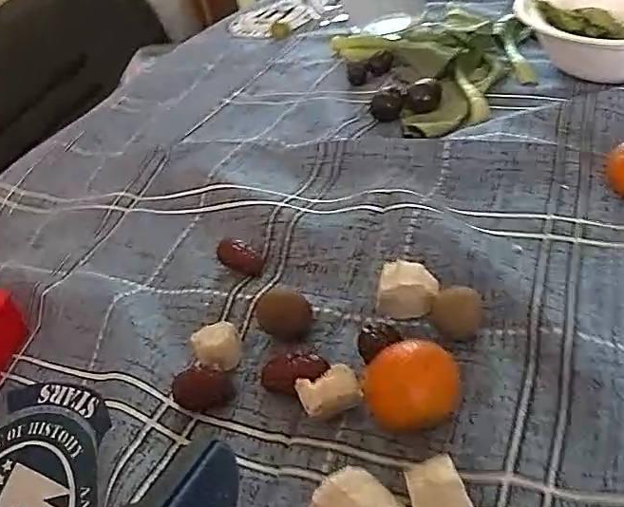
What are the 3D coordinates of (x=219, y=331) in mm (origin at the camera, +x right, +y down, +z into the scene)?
(-44, 35, 270)

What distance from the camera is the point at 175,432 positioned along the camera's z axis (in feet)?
0.801

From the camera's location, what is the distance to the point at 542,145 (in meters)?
0.325

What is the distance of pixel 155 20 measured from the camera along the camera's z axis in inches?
55.27

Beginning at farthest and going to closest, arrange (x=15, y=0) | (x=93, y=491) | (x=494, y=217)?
(x=15, y=0)
(x=494, y=217)
(x=93, y=491)

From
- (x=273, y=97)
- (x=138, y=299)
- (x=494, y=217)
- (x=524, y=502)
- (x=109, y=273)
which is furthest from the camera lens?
(x=273, y=97)

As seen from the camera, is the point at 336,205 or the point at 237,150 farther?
the point at 237,150

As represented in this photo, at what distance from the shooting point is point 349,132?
0.406m

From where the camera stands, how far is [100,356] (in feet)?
0.969

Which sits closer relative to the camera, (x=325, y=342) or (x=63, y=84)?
(x=325, y=342)

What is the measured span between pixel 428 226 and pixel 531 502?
0.498 ft

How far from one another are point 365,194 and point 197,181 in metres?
0.137

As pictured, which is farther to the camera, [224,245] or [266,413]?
[224,245]

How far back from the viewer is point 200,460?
4.02 inches

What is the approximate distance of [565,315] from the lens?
230 mm

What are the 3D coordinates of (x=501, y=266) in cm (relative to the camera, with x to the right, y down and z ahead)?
(8.6, 0.6, 25.7)

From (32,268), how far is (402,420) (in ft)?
1.009

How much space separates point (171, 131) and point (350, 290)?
0.284 m

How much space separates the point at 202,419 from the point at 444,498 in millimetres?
121

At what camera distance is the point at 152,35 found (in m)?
1.378

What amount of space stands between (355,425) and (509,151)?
0.193 m

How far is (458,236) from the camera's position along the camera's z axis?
0.911 ft

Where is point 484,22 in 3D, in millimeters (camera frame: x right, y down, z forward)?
(139, -202, 461)
